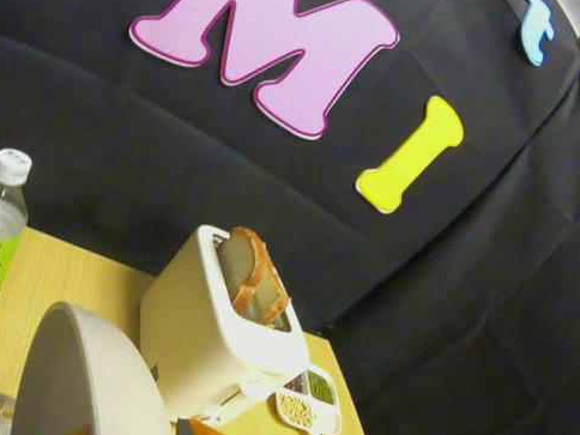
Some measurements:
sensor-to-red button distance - Red button not visible
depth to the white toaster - 12.6 inches
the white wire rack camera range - Not visible
